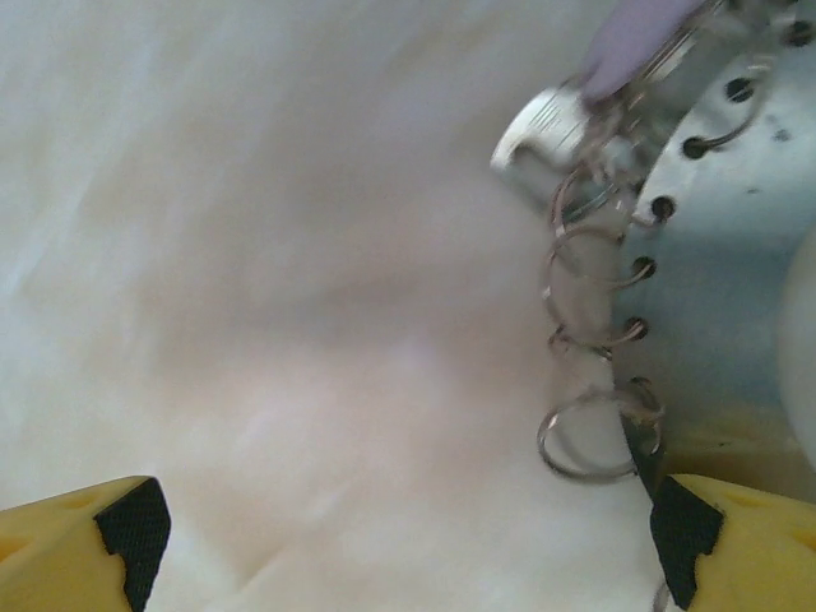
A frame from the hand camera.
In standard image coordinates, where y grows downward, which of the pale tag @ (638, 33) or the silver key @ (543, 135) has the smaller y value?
the pale tag
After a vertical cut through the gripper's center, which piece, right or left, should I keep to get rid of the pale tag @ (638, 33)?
left
